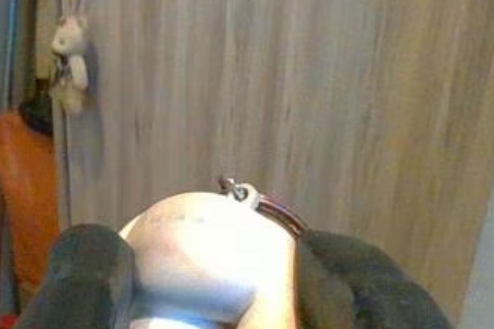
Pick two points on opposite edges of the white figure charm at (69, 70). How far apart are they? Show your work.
Actual span ≈ 11.8 cm
Edges: (69, 16), (69, 113)
Span in pixels = 113 - 16 = 97 px
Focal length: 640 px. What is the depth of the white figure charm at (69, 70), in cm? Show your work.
Depth = focal length * actual span / span in pixels = 640 * 11.8 / 97 = 77.9 cm
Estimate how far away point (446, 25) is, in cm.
55.4
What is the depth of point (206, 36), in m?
0.699
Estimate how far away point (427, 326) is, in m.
0.069
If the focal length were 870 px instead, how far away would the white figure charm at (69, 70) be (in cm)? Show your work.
Depth = focal length * actual span / span in pixels = 870 * 11.8 / 97 = 105.8 cm
